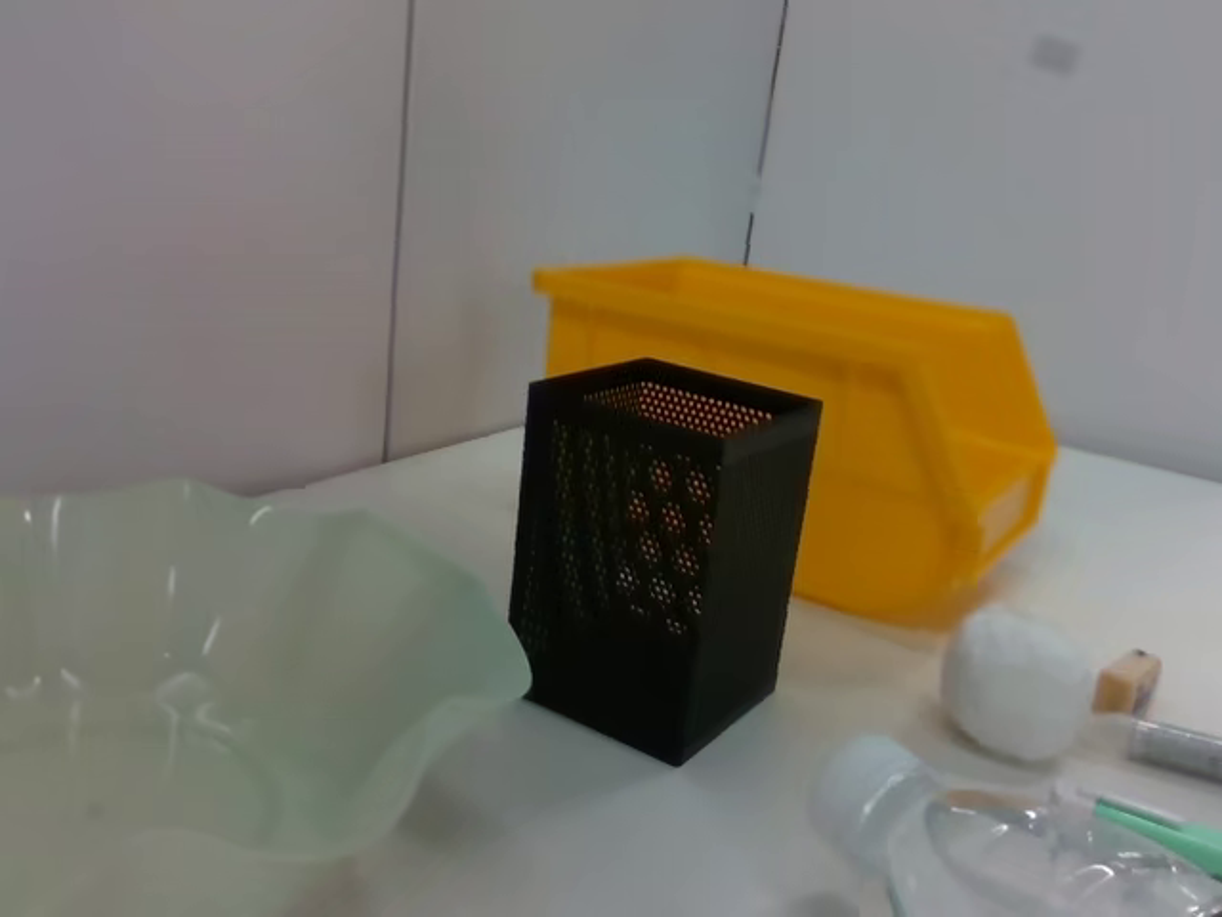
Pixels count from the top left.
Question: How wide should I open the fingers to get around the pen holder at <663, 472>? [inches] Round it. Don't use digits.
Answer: Four inches.

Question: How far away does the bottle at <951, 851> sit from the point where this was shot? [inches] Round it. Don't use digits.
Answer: Eleven inches.

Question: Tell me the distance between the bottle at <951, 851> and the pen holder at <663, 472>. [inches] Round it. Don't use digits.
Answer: Five inches.

